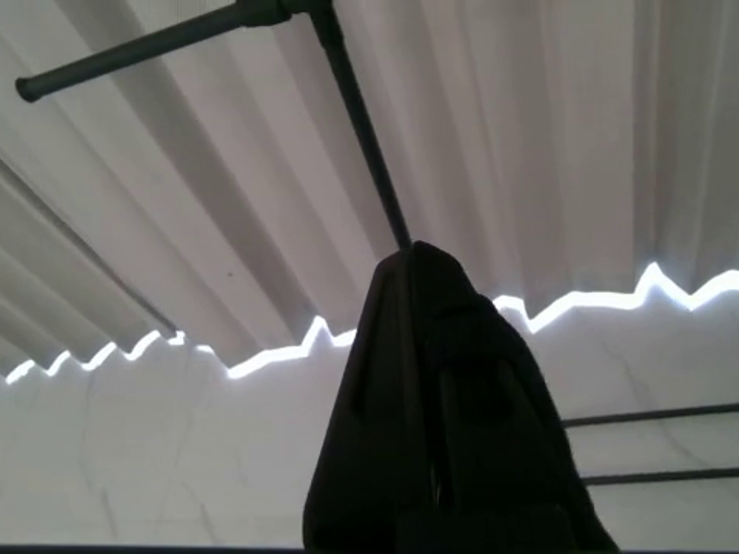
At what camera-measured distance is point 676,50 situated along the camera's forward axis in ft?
3.011

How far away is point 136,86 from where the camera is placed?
1.017 metres

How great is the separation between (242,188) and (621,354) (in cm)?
104.2

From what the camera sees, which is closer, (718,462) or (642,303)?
(718,462)

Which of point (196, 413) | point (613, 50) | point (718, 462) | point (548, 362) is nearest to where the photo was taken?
point (613, 50)

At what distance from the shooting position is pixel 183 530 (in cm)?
136.9

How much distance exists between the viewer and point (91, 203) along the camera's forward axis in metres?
1.250

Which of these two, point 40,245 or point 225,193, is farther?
point 40,245

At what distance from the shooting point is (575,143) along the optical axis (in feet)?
3.494

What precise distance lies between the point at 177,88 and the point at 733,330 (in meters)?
1.412

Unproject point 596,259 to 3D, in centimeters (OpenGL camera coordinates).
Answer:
(58.6, 4.5, -128.6)

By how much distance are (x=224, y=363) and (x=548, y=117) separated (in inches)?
48.13

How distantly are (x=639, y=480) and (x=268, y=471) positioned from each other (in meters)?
0.936

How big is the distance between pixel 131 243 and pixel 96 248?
10.7 centimetres

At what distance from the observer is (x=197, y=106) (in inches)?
41.30

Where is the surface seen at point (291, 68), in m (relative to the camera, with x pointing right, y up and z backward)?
(-0.150, 0.404, -0.969)

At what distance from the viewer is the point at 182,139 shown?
1109 mm

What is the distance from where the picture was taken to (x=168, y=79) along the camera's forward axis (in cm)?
101.5

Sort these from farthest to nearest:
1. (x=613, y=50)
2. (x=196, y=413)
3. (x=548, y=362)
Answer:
(x=196, y=413) → (x=548, y=362) → (x=613, y=50)

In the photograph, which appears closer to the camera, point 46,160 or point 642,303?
point 46,160

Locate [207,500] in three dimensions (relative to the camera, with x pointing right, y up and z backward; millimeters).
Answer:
(-455, -631, -1399)

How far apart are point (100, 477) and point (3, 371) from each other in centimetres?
76.1

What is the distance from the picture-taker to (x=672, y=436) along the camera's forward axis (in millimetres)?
1134
